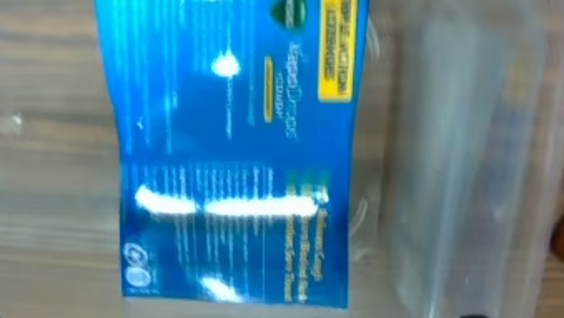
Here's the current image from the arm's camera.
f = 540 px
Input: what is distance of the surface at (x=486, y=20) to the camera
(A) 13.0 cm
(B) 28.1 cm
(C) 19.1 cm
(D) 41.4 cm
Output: (C) 19.1 cm
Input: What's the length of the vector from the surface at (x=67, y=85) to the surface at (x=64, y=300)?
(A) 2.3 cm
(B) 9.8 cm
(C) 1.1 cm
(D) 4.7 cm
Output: (B) 9.8 cm
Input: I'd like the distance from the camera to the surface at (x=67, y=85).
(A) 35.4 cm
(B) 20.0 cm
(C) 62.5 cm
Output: (B) 20.0 cm
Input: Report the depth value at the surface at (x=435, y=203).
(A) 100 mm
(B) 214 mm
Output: (B) 214 mm
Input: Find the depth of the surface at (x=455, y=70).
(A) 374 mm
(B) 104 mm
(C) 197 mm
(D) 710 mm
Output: (C) 197 mm
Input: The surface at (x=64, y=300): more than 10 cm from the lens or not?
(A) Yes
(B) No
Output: (A) Yes
